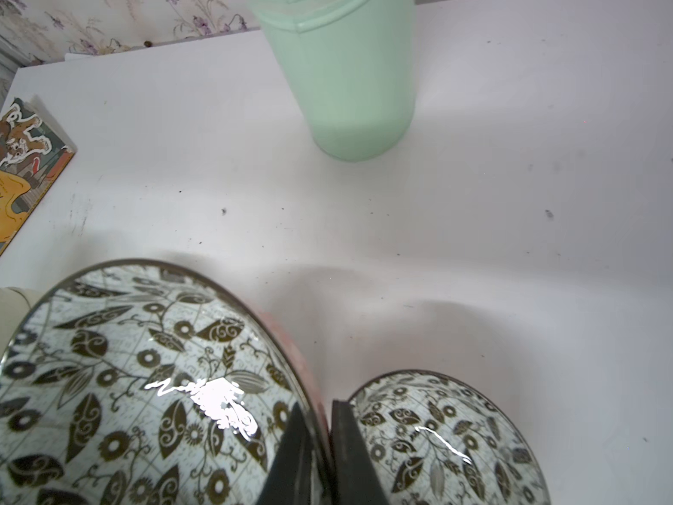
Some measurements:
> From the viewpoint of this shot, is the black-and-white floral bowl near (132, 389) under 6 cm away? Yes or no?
No
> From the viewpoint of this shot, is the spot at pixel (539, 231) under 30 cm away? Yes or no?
Yes
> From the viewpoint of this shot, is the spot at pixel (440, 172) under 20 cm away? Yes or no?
No
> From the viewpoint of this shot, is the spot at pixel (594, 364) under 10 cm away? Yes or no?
No
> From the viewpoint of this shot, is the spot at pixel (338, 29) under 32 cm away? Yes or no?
Yes
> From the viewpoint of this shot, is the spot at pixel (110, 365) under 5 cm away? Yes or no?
No
